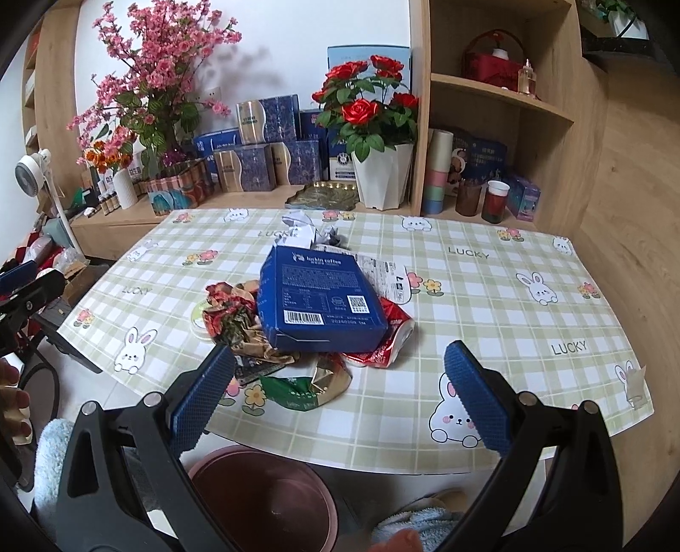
width of the blue coffee box @ <321, 295> in scene: 6 inches
less depth (the green wrapper @ <298, 388> vs the table @ <510, 297>): the green wrapper
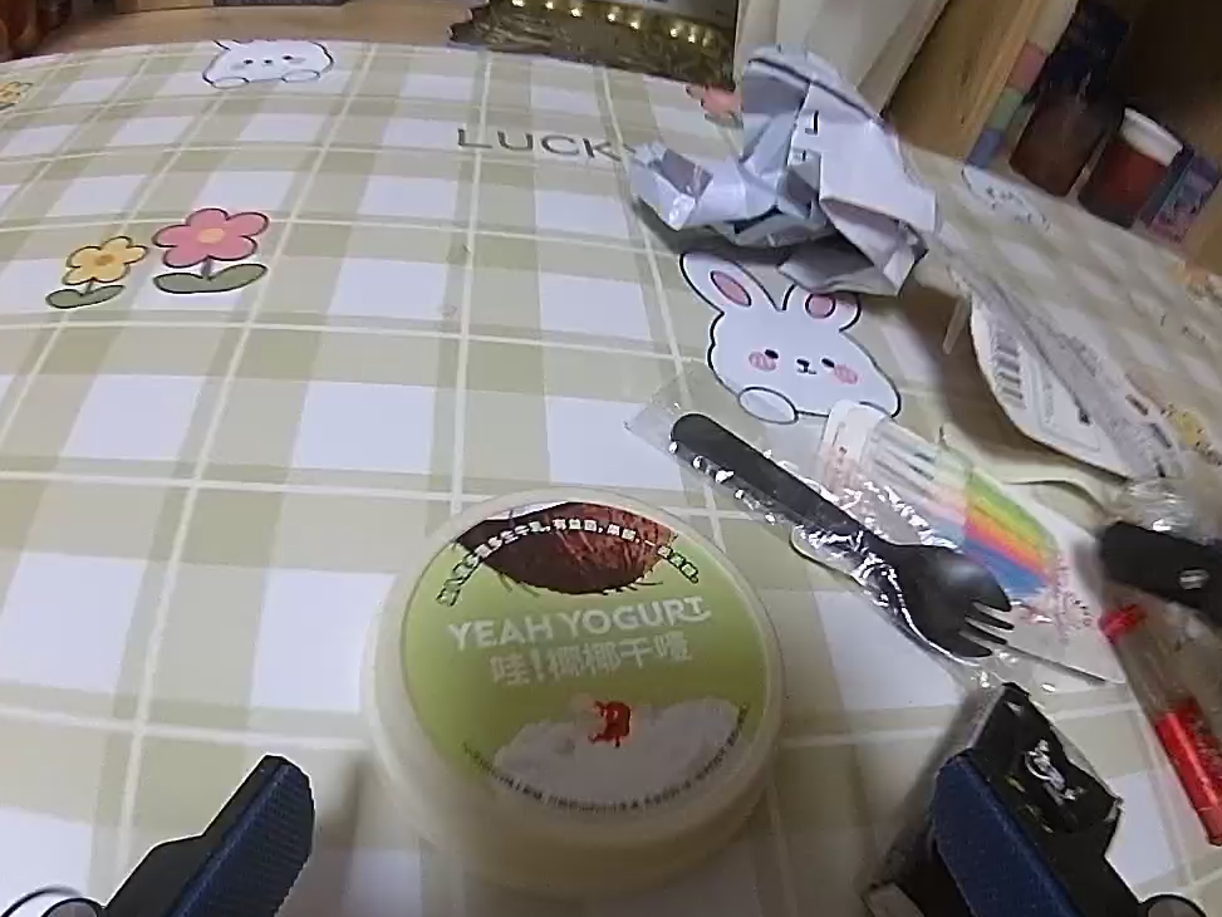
width of the green-lidded yogurt cup @ <572, 682> in scene: 3 inches
less depth (the green-lidded yogurt cup @ <572, 682> vs the black plastic fork @ <837, 519>): the green-lidded yogurt cup
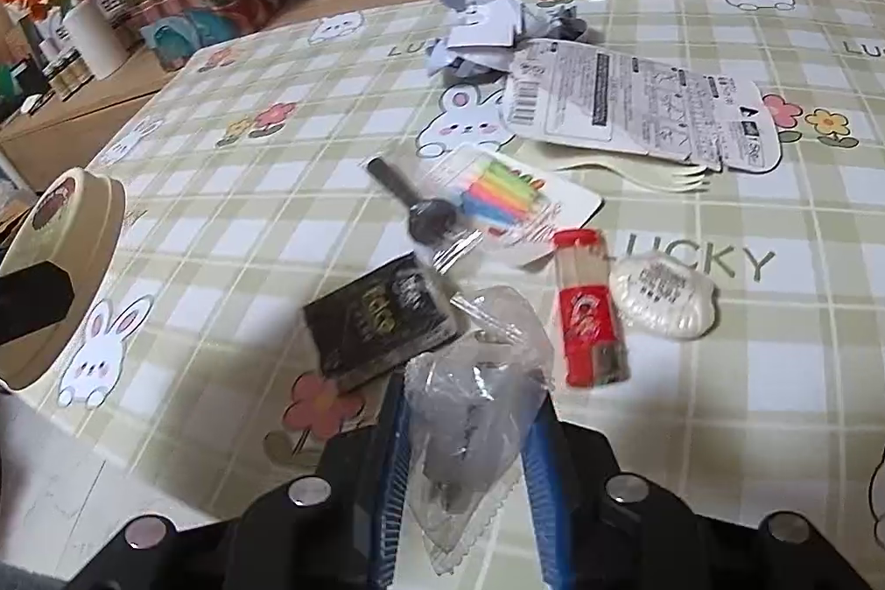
width of the red tube @ <586, 323> in scene: 1 inch
less depth (the printed card @ <639, 107> vs the red tube @ <586, 323>): the red tube
